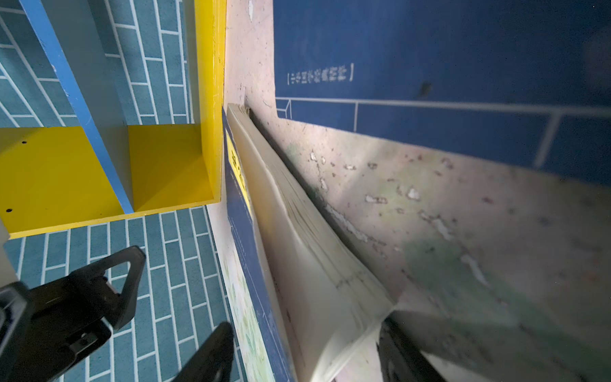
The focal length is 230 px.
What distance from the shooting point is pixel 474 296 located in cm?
6.2

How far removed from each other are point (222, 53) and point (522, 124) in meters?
0.270

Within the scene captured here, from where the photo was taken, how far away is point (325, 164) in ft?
0.376

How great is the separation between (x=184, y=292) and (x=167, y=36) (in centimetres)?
58.1

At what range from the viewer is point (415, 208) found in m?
0.075

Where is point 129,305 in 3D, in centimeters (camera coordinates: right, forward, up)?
(-15.3, 19.5, -9.3)

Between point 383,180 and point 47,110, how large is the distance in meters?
0.808

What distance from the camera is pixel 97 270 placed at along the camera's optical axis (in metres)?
0.193

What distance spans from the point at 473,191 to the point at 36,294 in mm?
287

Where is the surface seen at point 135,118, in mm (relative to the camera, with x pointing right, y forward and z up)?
(-476, 646, 187)

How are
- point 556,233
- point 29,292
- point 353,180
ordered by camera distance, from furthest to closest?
point 29,292 → point 353,180 → point 556,233

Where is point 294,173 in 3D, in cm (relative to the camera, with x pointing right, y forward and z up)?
(-0.6, 14.4, 1.0)

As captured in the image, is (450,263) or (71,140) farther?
(71,140)

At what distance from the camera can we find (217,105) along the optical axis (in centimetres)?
29.1

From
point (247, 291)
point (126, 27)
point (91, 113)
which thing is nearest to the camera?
point (91, 113)

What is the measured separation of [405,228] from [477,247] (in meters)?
0.022

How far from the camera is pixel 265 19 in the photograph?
15.0cm

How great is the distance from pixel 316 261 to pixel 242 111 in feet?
0.451

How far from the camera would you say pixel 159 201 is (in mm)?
381

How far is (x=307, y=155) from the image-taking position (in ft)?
0.419

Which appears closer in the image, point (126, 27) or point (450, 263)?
point (450, 263)

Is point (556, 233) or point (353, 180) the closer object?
point (556, 233)

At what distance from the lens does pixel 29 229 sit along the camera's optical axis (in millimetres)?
303
